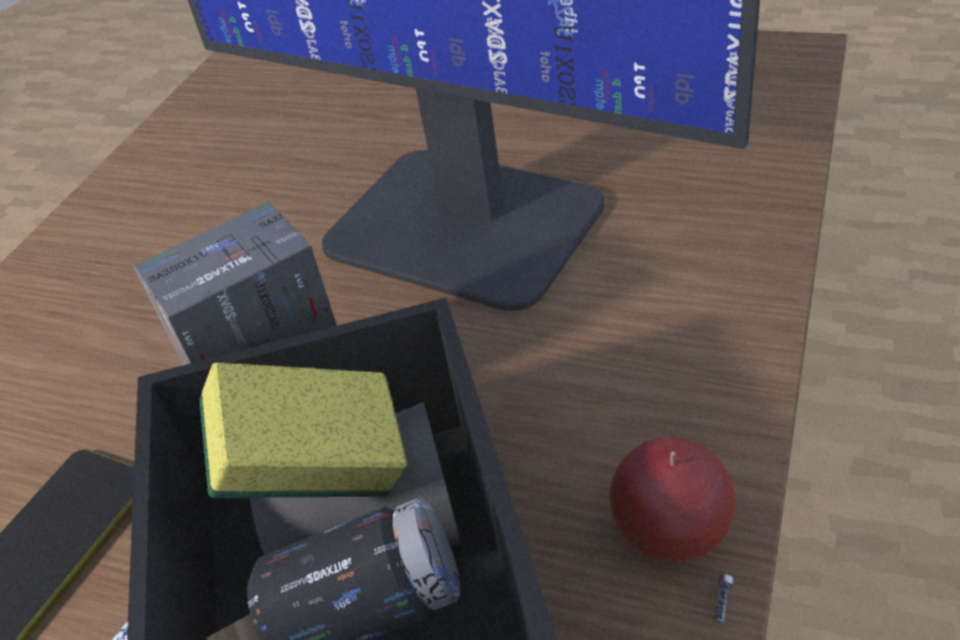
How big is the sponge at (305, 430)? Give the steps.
Physical span ≈ 10.7 cm
Edges: (203, 430), (398, 430)
Span in the image = 398 - 203 = 195 px
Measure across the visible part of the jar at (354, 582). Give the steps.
Physical span ≈ 10.5 cm
Edges: (253, 623), (448, 545)
Span in the image = √((448 - 253)² + (623 - 545)²) = 210 px
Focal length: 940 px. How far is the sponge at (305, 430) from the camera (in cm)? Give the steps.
Depth = focal length × physical span / span in the image = 940 × 10.7 / 195 = 51.6 cm
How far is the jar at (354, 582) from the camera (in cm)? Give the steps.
Depth = focal length × physical span / span in the image = 940 × 10.5 / 210 = 47.0 cm
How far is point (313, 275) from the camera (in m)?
0.617
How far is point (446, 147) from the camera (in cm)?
80.3
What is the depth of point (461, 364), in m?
0.562
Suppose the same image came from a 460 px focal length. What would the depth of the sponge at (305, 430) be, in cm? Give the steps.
Depth = focal length × physical span / span in the image = 460 × 10.7 / 195 = 25.2 cm
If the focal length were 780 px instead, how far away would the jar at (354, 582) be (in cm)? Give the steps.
Depth = focal length × physical span / span in the image = 780 × 10.5 / 210 = 39.0 cm
